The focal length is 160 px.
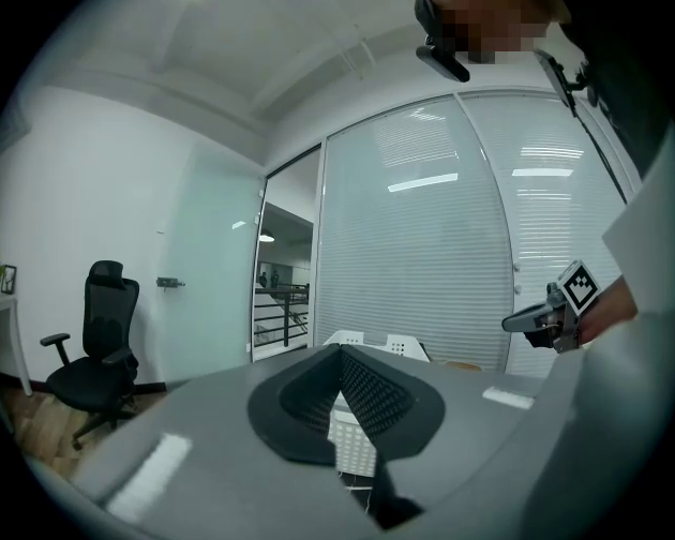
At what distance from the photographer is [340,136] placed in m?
1.155

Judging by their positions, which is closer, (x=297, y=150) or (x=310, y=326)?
(x=310, y=326)

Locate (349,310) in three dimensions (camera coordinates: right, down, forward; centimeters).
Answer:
(7.4, 24.2, 95.3)

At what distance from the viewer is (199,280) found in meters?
1.221

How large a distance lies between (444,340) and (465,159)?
3.188 feet

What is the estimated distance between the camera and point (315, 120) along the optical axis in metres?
1.378

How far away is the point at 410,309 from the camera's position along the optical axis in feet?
2.521

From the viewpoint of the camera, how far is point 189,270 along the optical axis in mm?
1141

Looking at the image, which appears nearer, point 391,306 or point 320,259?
point 391,306

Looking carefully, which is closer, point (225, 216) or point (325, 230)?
point (325, 230)

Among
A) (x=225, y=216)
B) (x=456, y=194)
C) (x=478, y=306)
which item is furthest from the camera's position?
(x=225, y=216)

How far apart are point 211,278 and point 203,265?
0.146 meters

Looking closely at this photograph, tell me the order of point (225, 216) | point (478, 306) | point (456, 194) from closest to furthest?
point (478, 306)
point (456, 194)
point (225, 216)

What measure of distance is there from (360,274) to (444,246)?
474 millimetres

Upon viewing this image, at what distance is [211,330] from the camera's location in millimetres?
1276

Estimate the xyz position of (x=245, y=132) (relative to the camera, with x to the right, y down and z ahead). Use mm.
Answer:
(-1202, -1799, 1554)

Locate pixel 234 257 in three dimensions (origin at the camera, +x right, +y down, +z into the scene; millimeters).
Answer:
(-1058, -123, 1492)

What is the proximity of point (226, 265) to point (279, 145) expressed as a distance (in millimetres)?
1616

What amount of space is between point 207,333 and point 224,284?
50.8 cm

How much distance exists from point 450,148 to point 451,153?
0.140 ft

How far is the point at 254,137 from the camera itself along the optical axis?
1669mm

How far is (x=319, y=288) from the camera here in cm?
108.6

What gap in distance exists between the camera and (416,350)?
42.1 cm
